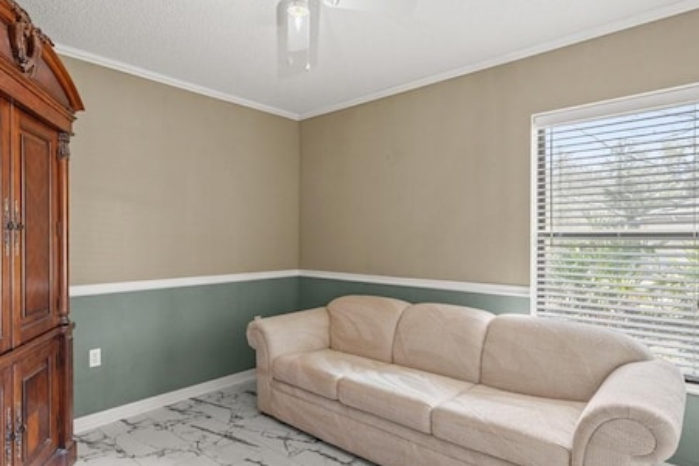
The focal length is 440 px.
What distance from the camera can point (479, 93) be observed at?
320cm

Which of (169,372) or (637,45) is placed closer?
(637,45)

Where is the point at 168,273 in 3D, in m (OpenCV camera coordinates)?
(-1.42, 0.31, 3.33)

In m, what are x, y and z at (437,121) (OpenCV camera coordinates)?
(0.66, -0.85, 3.42)

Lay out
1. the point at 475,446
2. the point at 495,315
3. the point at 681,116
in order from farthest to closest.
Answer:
the point at 495,315, the point at 681,116, the point at 475,446

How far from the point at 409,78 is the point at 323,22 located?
111cm

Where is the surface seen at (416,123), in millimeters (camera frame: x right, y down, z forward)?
(515, -870, 3545)

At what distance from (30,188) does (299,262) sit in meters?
2.66

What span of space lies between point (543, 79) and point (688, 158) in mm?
936

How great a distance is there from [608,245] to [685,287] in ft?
1.39

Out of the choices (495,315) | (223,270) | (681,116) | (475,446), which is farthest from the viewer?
(223,270)

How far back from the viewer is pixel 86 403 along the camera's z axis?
2.83m

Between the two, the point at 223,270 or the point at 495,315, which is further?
the point at 223,270

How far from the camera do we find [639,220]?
2.61 meters

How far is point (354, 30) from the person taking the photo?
2621mm

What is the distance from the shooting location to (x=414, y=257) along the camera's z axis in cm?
355

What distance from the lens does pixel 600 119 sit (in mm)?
2761

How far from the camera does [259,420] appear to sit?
10.1 feet

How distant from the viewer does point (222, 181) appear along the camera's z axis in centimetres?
375

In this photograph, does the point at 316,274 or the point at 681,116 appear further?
the point at 316,274

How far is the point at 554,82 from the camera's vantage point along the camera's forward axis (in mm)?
2888

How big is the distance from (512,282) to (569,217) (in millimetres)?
545

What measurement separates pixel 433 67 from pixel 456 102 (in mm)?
308
